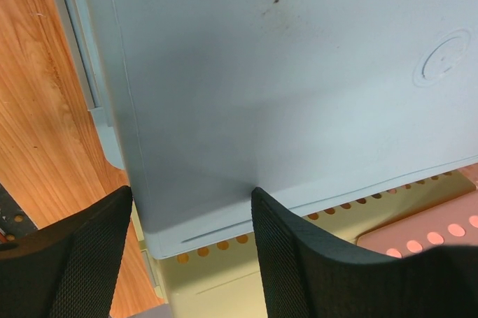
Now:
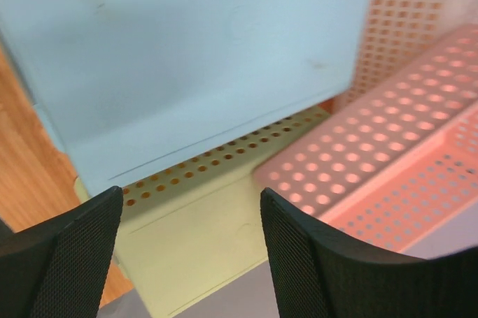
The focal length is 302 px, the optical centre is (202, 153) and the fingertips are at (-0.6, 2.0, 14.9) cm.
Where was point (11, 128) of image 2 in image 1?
[72, 135]
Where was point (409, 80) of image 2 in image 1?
out of view
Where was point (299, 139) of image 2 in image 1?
[424, 210]
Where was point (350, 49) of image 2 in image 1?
out of view
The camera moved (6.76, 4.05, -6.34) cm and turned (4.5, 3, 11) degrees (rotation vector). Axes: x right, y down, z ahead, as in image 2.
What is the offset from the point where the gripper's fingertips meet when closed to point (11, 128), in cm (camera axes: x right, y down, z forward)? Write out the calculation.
Match in image 1: (72, 135)
Lens distortion: small
With the camera's turn undone = (72, 135) rotated by (-4.5, -3, -11) degrees = (54, 186)
Shift in y = 186 - 128 = 58 px
Pixels from centre = 186 - 153 = 33 px
Depth = (focal length · move down - pixels from centre · move ahead) / shift = (302 · 4.05 - 33 · (-6.34)) / 58 = (1223.1 - (-209.22)) / 58 = 1432.32 / 58 = 24.7 cm
Right of the camera ≈ -15.8 cm
Down from the camera ≈ -2.0 cm
Offset = (right, down, depth) - fingertips = (-15.8, -2.0, 24.7) - (-0.6, 2.0, 14.9) = (-15.2, -4.0, 9.8) cm
Is that point where the fingertips would close? no
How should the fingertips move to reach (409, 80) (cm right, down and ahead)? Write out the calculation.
Match in image 1: out of view, so can't triangulate
Estimated depth ≈ 27.9 cm
Right of the camera ≈ 19.4 cm
Down from the camera ≈ -6.8 cm
Offset = (right, down, depth) - fingertips = (19.4, -6.8, 27.9) - (-0.6, 2.0, 14.9) = (20.0, -8.8, 13.0) cm
Is that point where the fingertips would close? no
